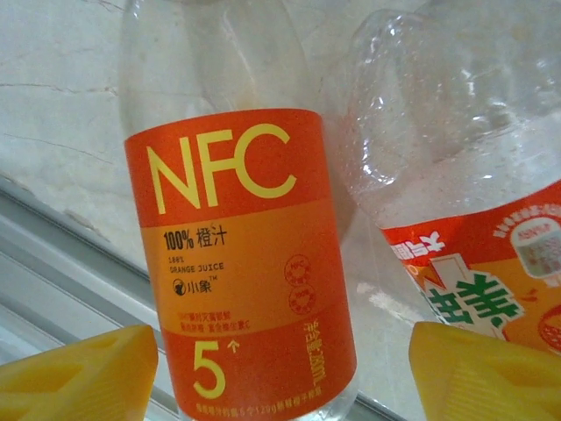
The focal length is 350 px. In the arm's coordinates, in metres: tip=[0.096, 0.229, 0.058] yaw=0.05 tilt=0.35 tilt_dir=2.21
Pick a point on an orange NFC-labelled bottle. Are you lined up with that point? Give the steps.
Orange NFC-labelled bottle: at (245, 263)
Where the gripper would land: (281, 341)
Gap right in the image ≈ -0.006 m
Gap up in the image ≈ 0.025 m
Image right, in the arm's axes = (cos(yaw), sin(yaw)) = (cos(0.05), sin(0.05)) = (0.999, 0.050)
Image up, in the arm's axes = (-sin(yaw), cos(yaw)) = (-0.050, 0.999)
Move = gap right × image right + gap up × image up = -0.006 × (0.999, 0.050) + 0.025 × (-0.050, 0.999) = (-0.007, 0.025) m
Goal = tip + move = (0.096, 0.229) + (-0.007, 0.025) = (0.089, 0.254) m
Distance to move = √((-0.007)² + 0.025²) = 0.026 m
Lined up (within 0.02 m)? 0.026 ≥ 0.02, so no
